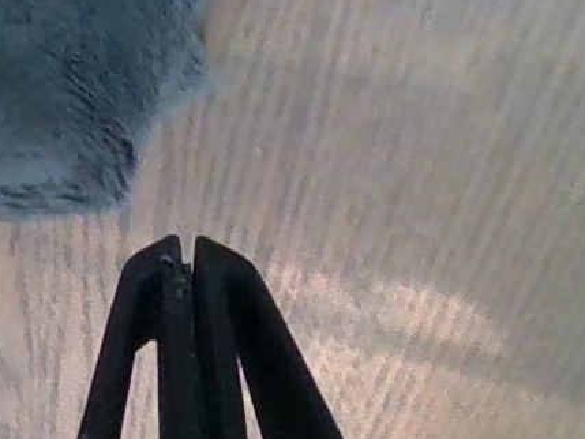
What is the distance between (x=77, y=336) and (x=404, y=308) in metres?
0.117

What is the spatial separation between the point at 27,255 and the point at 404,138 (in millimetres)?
127

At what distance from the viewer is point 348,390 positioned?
347 mm

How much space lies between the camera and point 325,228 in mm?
301

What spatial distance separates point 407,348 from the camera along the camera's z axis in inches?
13.17

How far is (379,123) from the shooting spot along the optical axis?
279 mm

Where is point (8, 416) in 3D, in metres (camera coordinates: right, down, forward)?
(-0.114, 0.079, 0.343)

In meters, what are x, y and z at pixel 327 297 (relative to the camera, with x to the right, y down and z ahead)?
(0.011, 0.028, 0.319)

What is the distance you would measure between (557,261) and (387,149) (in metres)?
0.073

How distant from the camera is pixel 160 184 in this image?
285mm

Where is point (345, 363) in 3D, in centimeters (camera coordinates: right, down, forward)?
(1.8, 5.4, 33.8)

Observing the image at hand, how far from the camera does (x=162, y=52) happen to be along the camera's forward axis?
0.207m

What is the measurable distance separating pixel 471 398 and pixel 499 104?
0.124 meters

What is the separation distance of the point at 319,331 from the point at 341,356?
15 millimetres

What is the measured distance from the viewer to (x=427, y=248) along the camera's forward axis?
309 mm

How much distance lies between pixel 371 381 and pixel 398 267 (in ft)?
0.179

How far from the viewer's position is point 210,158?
0.282 meters

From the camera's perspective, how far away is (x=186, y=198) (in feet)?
0.948
